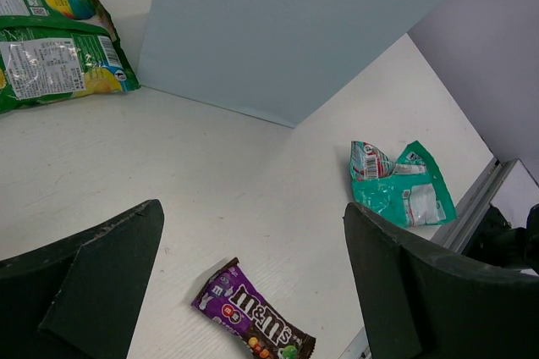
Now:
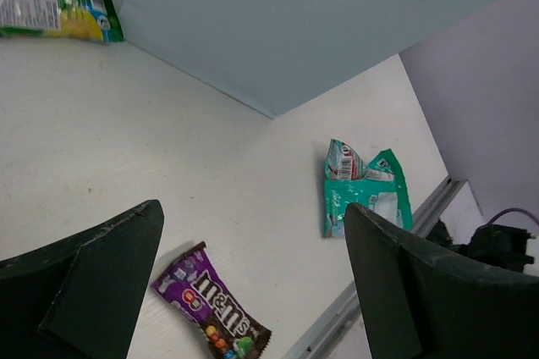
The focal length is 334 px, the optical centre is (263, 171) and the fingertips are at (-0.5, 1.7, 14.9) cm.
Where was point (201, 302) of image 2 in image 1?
[241, 315]
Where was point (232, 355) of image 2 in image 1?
out of view
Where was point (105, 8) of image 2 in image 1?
[120, 62]
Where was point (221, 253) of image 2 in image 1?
[255, 267]
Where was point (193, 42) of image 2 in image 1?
[199, 76]
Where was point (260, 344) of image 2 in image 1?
[305, 352]
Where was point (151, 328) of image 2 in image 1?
[197, 345]
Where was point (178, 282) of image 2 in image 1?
[216, 298]
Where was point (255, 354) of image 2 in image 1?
out of view
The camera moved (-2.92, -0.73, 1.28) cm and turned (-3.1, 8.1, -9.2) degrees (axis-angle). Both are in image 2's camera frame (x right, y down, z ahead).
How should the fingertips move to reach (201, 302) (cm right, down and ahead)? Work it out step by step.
Same point in image 1: (241, 315)
Lens distortion: small
Without the rotation = (241, 315) rotated by (3.1, -8.1, 9.2) degrees = (172, 288)
Shift in x = 172 − 201 = -29 px
Pixels from centre = 172 − 263 = -91 px
Depth = (focal length × move right − pixels from centre × move ahead) / shift = (334 × (-2.92) − (-91) × 1.28) / (-29) = (-975.28 − (-116.48)) / (-29) = -858.8 / (-29) = 29.6 cm
Right of the camera = (x − centre x) × depth / focal length = (201 − 263) × 29.6 / 334 = -5.5 cm
Down from the camera = (y − centre y) × depth / focal length = (302 − 171) × 29.6 / 334 = 11.6 cm
From the fingertips = (right, down, depth) − fingertips = (-5.5, 11.6, 29.6) − (-0.5, 1.7, 14.9) = (-5.0, 9.9, 14.7) cm
Between the fingers? no
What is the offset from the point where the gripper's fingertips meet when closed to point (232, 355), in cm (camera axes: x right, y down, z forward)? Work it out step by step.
Same point in image 1: out of view, so can't triangulate
Depth ≈ 29.7 cm
Right of the camera = (x − centre x) × depth / focal length = (232 − 263) × 29.7 / 334 = -2.8 cm
Down from the camera = (y − centre y) × depth / focal length = (355 − 171) × 29.7 / 334 = 16.4 cm
From the fingertips = (right, down, depth) − fingertips = (-2.8, 16.4, 29.7) − (-0.5, 1.7, 14.9) = (-2.3, 14.7, 14.8) cm
Between the fingers? no
